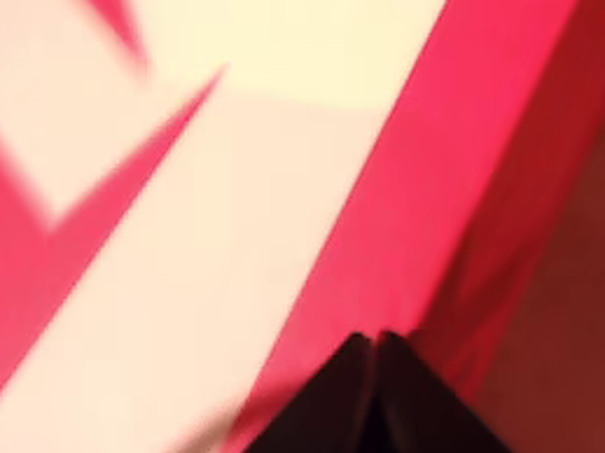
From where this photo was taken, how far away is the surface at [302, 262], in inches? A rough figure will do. 6
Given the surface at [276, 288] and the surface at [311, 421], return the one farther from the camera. surface at [276, 288]
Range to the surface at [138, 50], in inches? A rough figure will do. 6
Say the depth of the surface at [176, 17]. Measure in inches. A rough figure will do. 6
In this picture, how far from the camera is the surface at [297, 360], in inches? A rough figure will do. 6
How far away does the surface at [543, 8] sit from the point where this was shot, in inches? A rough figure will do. 6
